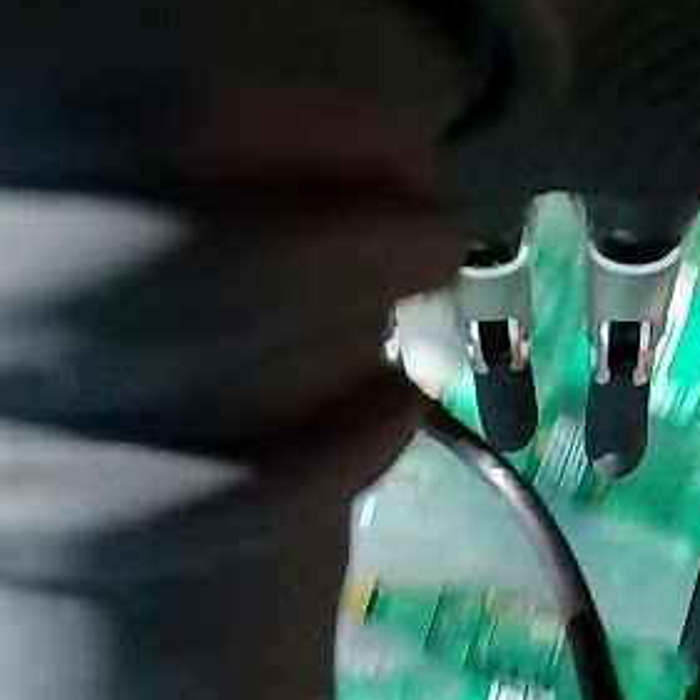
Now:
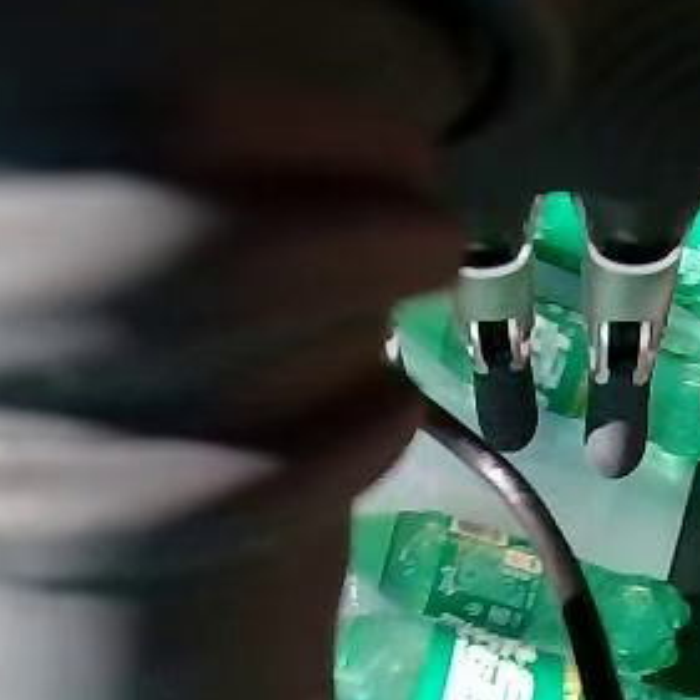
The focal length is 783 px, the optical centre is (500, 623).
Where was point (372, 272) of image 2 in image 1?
on the gripper
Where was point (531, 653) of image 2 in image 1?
[552, 695]
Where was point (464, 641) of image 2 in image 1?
[496, 687]
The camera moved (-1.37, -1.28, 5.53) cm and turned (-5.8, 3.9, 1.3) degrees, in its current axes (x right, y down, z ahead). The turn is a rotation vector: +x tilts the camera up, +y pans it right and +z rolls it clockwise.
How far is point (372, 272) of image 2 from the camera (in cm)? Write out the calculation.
In image 1: it moves with the camera, so can't triangulate
Depth by eye ~ 5.1 cm
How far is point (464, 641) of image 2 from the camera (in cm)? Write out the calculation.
In image 1: (496, 687)
Lens distortion: small
Without the rotation = (496, 687) rotated by (5.8, -3.9, -1.3) degrees = (443, 608)
Disparity in y = 608 - 641 = -33 px
Pixels from centre = 608 - 623 = -15 px
Depth = (focal length * move down - pixels from centre * move ahead) / disparity = (783 * (-1.28) - (-15) * 5.53) / (-33) = (-1002.24 - (-82.95)) / (-33) = -919.29 / (-33) = 27.9 cm
